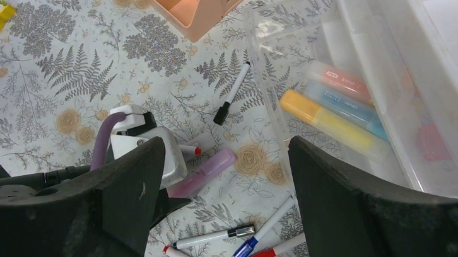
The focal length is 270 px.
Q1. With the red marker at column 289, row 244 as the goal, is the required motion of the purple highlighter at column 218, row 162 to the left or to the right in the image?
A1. right

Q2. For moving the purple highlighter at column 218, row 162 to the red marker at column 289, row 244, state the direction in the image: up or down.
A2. down

